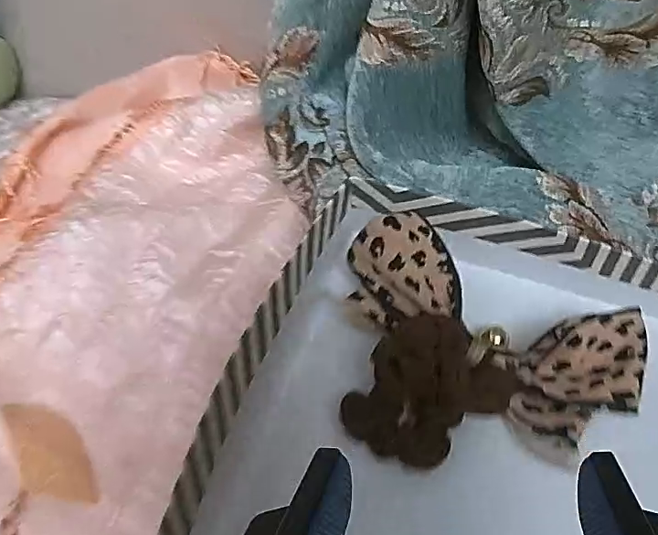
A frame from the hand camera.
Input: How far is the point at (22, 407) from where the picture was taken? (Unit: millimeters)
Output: Approximately 243 millimeters.
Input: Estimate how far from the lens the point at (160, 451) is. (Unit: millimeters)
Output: The point at (160, 451) sits about 230 millimeters away.
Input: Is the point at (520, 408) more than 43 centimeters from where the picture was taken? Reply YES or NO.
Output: NO.
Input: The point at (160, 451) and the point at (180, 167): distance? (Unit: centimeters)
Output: Looks like 18.1 centimeters.
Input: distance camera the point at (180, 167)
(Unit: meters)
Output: The camera is 0.345 meters from the point at (180, 167).
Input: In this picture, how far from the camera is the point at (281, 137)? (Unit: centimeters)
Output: Roughly 31.3 centimeters.
